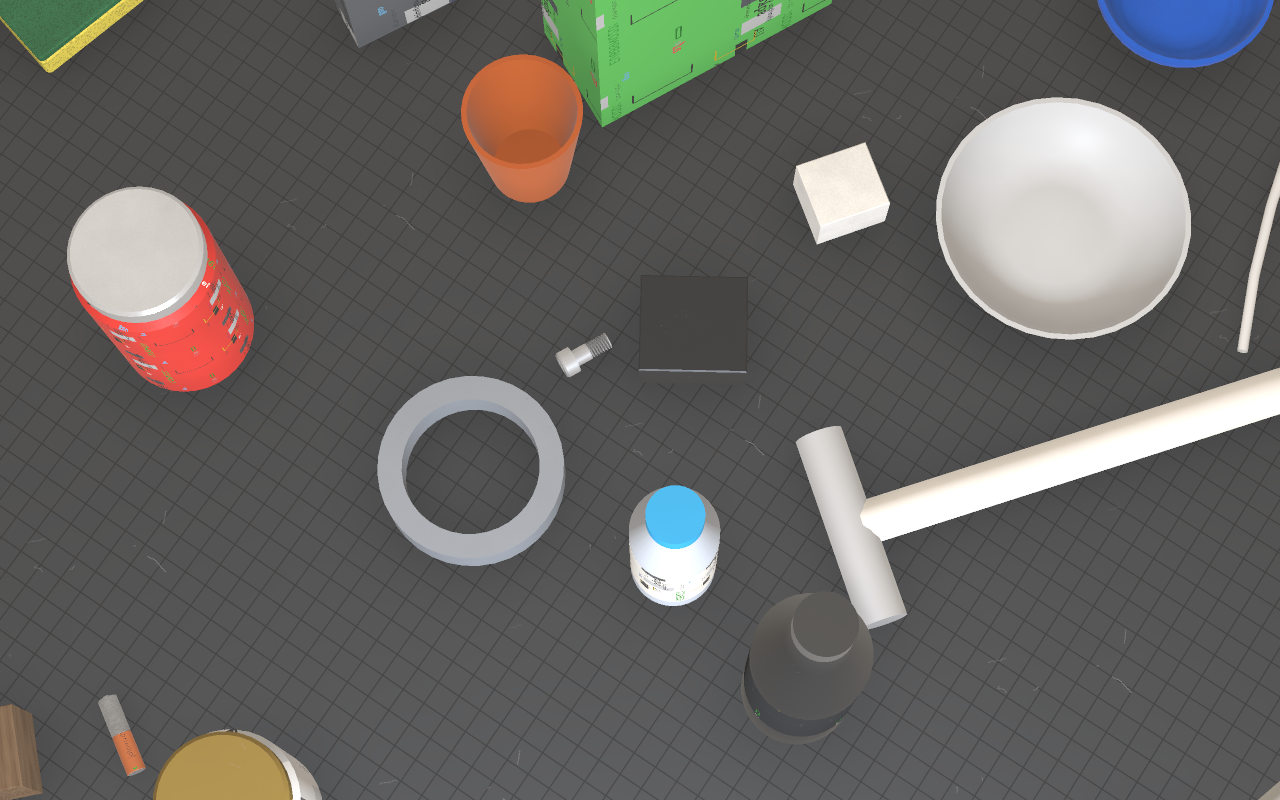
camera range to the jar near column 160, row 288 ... 1.19 m.
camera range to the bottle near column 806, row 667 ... 1.10 m.
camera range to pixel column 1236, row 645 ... 1.29 m.
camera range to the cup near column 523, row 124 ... 1.36 m.
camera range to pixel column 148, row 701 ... 1.29 m.
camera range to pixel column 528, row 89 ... 1.32 m.
